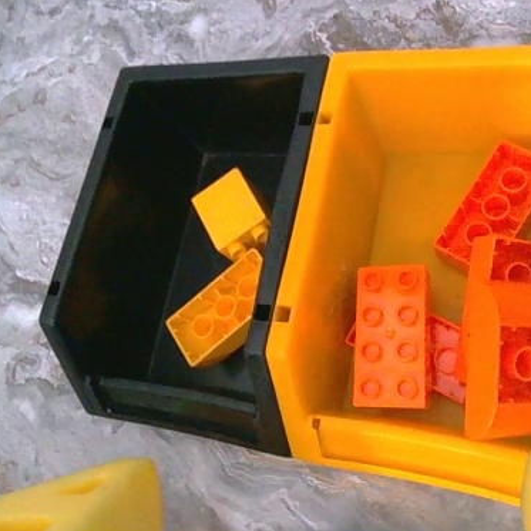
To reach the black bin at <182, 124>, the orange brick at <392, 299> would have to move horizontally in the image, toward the left.
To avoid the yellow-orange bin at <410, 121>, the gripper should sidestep left.
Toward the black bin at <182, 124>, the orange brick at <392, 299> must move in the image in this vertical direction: up.
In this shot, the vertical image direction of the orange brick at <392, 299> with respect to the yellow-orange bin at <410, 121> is down.
